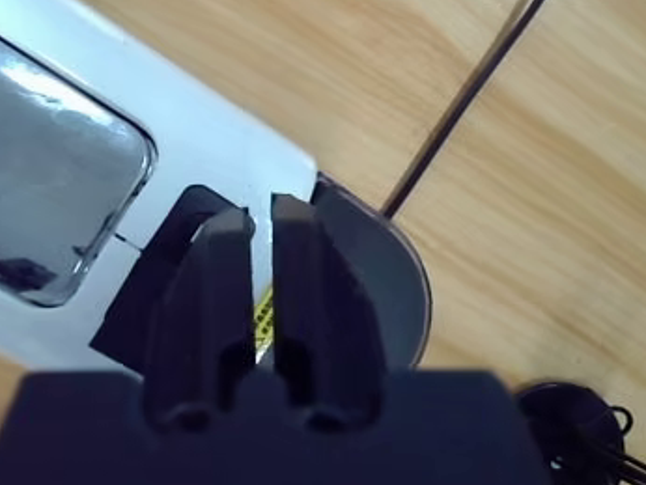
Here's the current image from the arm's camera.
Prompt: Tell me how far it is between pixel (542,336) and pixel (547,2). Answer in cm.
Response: 23.3 centimetres

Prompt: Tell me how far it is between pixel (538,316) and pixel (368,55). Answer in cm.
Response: 21.7 centimetres

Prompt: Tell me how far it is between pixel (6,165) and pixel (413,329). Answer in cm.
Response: 14.4 centimetres

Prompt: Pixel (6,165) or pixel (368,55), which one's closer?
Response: Pixel (6,165)

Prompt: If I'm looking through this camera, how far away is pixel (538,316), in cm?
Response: 41.1 centimetres

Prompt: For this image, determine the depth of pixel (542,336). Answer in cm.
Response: 41.2 centimetres

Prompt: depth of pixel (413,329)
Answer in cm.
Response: 20.5 centimetres

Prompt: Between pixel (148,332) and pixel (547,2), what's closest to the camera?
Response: Pixel (148,332)

